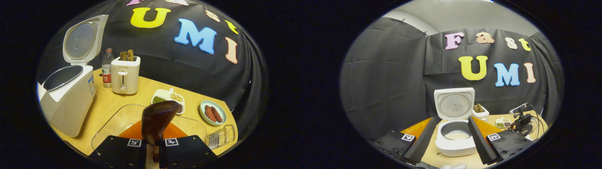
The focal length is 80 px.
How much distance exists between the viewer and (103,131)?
161 millimetres

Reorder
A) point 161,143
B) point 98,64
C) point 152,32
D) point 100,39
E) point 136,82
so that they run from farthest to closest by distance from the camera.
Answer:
point 98,64 > point 152,32 > point 136,82 > point 100,39 > point 161,143

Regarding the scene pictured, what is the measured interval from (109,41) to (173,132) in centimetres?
75.5

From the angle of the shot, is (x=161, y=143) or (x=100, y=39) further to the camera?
(x=100, y=39)

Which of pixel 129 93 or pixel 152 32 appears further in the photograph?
pixel 152 32

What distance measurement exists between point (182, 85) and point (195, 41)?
16.83 inches

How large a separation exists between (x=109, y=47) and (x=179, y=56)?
58.5 centimetres

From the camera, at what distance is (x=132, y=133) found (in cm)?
8.2

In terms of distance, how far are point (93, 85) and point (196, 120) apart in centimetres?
43.7

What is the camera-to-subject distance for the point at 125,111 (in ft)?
0.847

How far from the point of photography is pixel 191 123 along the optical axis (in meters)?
0.240

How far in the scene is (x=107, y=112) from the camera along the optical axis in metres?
0.232

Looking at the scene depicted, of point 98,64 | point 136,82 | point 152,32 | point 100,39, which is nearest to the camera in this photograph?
point 100,39

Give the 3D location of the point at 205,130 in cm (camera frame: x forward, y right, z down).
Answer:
(19.9, 22.2, 20.8)

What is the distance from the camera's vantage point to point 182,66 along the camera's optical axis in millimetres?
535

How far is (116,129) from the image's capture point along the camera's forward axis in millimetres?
182

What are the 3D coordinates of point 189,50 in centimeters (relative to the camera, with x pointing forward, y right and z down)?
(46.9, 28.5, -28.9)

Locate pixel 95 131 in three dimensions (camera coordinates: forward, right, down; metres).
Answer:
(0.146, -0.170, 0.162)

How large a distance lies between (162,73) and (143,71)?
0.498 feet

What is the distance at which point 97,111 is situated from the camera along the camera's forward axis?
222mm

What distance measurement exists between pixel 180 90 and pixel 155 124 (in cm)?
44.7

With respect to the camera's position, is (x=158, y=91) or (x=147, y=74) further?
(x=147, y=74)

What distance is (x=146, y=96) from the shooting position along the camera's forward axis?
1.182 feet
